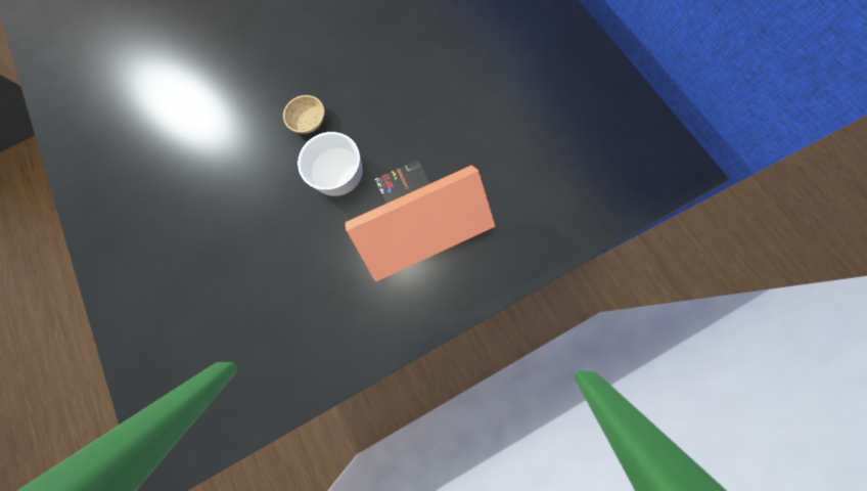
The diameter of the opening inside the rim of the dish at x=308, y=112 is 5.3 cm.
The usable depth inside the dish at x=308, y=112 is 1.1 cm.
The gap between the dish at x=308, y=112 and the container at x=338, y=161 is 2.8 cm.
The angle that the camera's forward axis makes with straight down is 14 degrees.
